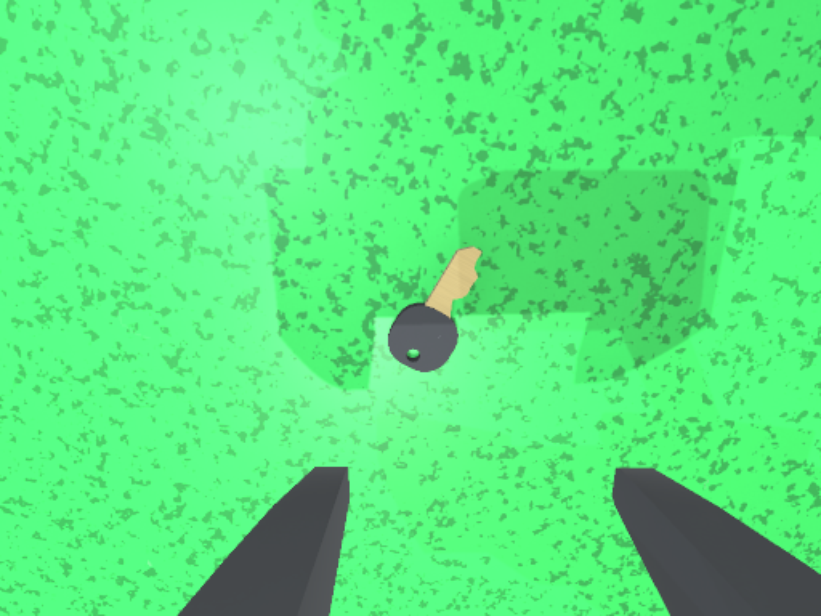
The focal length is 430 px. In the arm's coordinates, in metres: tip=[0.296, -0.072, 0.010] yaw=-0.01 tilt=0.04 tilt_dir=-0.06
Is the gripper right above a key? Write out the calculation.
Key: at (433, 316)
Spot straight below the gripper: (460, 405)
Offset right in the picture: about -0.008 m
Offset up in the picture: about 0.030 m
Picture right, in the arm's axes = (cos(yaw), sin(yaw)) = (cos(-0.01), sin(-0.01)) = (1.000, -0.010)
Picture up, in the arm's axes = (-sin(yaw), cos(yaw)) = (0.010, 1.000)
Move = offset right * picture right + offset up * picture up = -0.008 * (1.000, -0.010) + 0.030 * (0.010, 1.000) = (-0.008, 0.030) m
Goal = tip + move = (0.296, -0.072) + (-0.008, 0.030) = (0.288, -0.042) m
Distance to move = sqrt((-0.008)^2 + 0.030^2) = 0.031 m
Lined up (within 0.02 m)? 0.031 >= 0.02, so no
